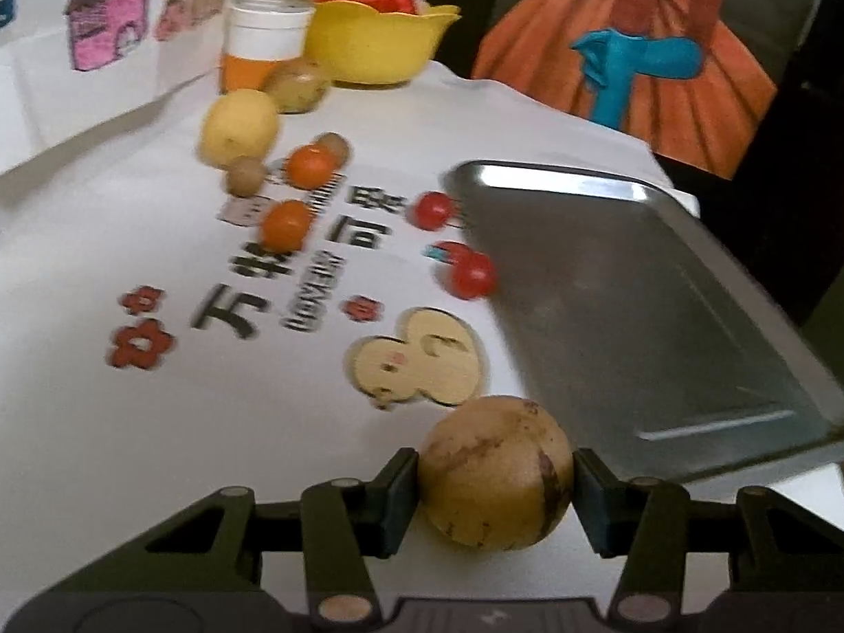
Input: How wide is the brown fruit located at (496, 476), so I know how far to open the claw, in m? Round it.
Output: 0.04m.
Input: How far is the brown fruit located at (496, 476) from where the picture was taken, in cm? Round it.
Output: 13cm.
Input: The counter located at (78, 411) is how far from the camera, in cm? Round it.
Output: 14cm.
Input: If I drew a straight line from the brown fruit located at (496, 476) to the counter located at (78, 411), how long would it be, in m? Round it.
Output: 0.16m.
